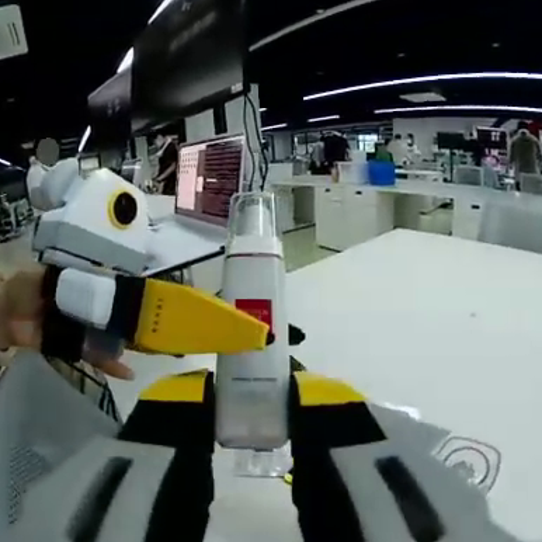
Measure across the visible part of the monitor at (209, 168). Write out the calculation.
Actual size ≈ 21.0 cm
Edge pixels: (205, 221), (212, 140)
Apparent size = √((212 − 205)² + (221 − 140)²) = 81 px
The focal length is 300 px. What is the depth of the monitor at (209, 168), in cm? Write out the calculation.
Distance from the camera = focal length × actual size / apparent size = 300 × 21.0 / 81 = 77.8 cm
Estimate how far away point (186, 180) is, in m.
0.840
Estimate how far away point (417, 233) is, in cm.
102.9
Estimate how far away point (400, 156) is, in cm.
451.3
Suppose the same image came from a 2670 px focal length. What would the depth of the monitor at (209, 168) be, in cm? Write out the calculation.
Distance from the camera = focal length × actual size / apparent size = 2670 × 21.0 / 81 = 692.2 cm
